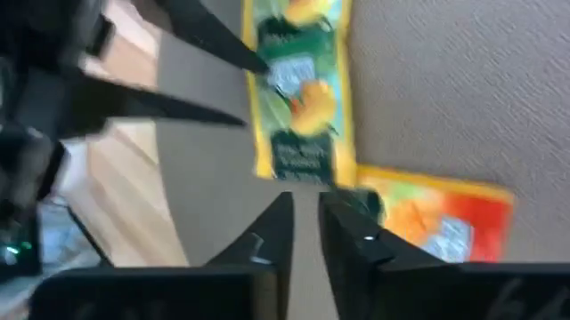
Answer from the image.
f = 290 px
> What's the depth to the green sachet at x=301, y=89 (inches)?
5.9 in
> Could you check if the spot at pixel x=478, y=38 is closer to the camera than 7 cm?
no
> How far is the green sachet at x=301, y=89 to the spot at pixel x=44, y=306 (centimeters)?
13.3 cm
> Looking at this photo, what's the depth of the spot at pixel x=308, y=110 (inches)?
5.9 in
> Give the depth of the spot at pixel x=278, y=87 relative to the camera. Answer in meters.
0.158 m
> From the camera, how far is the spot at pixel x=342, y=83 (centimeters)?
13.8 cm
